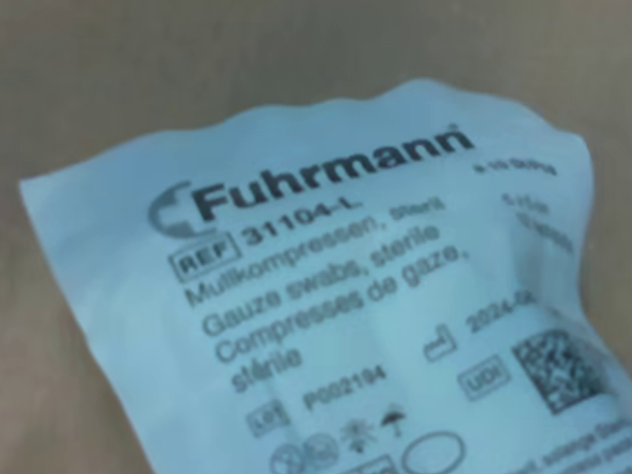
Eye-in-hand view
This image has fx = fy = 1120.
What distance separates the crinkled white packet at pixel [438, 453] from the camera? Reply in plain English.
Roughly 4.6 in.
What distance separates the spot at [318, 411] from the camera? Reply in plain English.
Roughly 4.7 in.
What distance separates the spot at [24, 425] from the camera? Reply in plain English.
Roughly 5.8 in.
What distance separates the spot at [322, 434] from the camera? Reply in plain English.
Roughly 4.6 in.
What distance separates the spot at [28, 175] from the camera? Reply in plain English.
Roughly 6.5 in.
